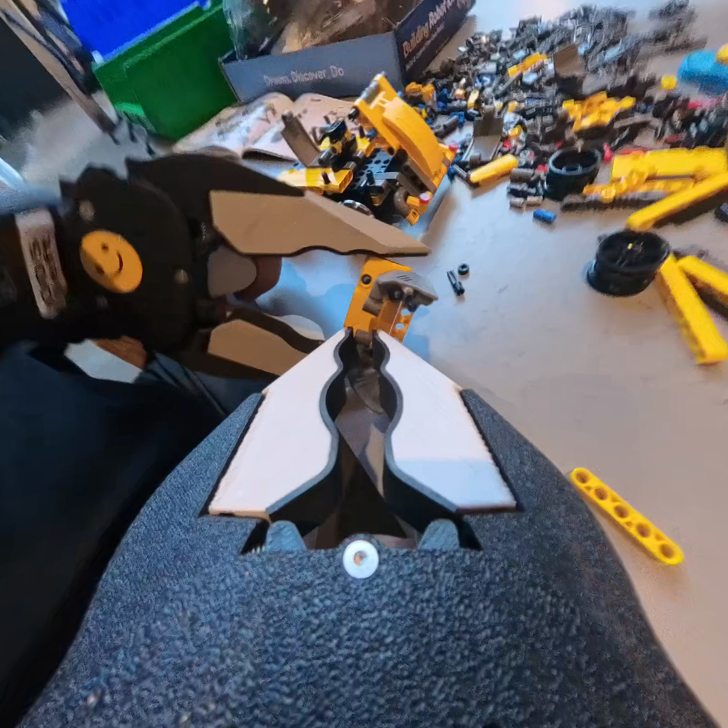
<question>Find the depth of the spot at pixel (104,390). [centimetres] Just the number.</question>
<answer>23.4</answer>
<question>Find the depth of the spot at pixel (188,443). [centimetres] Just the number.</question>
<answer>23.5</answer>
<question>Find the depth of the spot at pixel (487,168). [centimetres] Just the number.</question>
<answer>24.3</answer>
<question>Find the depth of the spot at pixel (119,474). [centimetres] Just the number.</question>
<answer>18.6</answer>
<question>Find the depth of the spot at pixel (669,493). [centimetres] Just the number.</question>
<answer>12.4</answer>
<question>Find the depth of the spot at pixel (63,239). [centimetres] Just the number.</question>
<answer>13.1</answer>
